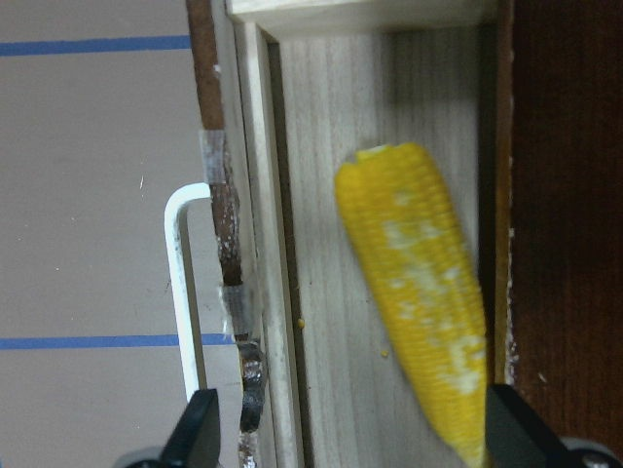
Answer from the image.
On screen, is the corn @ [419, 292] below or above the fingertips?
above

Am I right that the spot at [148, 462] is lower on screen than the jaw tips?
yes

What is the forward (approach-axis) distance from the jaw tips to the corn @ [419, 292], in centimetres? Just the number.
5.1

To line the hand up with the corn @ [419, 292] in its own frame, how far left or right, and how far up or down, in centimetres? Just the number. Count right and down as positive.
3.5, -2.6

